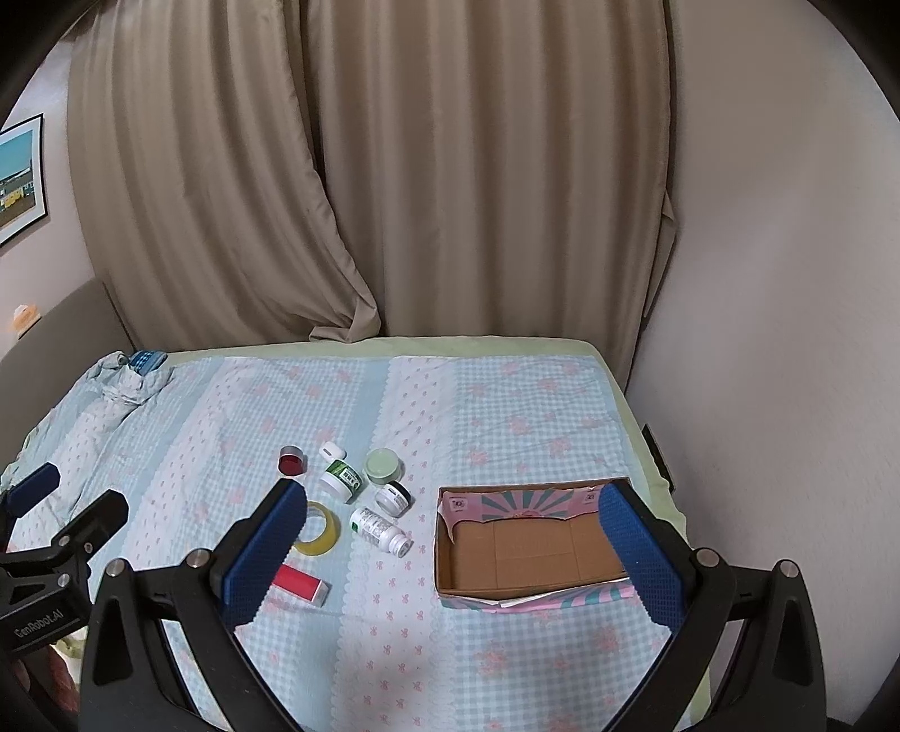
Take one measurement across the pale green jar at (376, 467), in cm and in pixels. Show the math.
Real span ≈ 7.4 cm
Endpoints: (363, 472), (401, 460)
Span in the image = √((401 - 363)² + (472 - 460)²) = 40 px
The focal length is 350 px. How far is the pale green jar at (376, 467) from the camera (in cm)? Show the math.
Distance = focal length × real span / span in the image = 350 × 7.4 / 40 = 64.8 cm
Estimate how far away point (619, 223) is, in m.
0.806
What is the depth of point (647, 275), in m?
0.850
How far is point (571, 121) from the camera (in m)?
0.639
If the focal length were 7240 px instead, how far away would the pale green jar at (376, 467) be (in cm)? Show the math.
Distance = focal length × real span / span in the image = 7240 × 7.4 / 40 = 1339.4 cm
